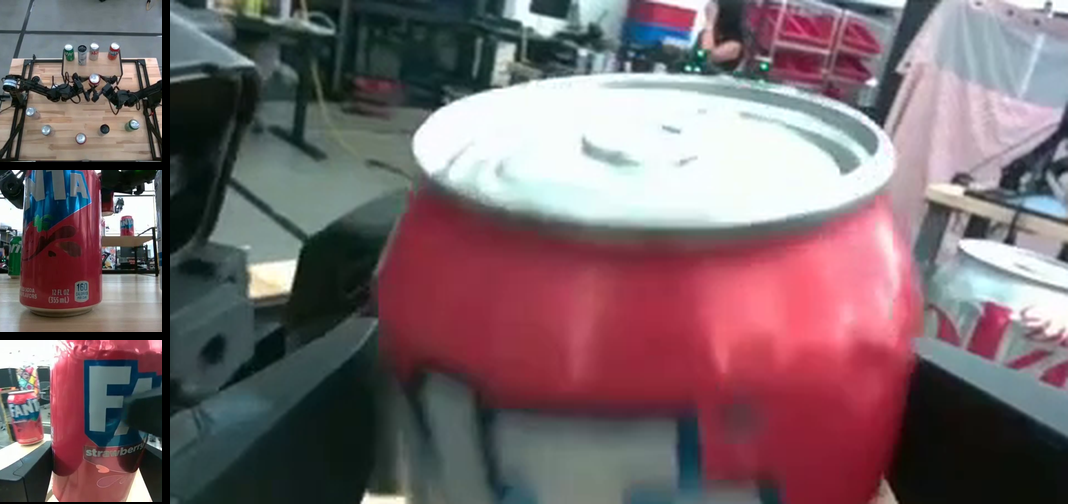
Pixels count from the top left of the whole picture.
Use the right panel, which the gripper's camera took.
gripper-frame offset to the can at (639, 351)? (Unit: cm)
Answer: Left by 0.4 cm; up by 2.3 cm; back by 3.8 cm
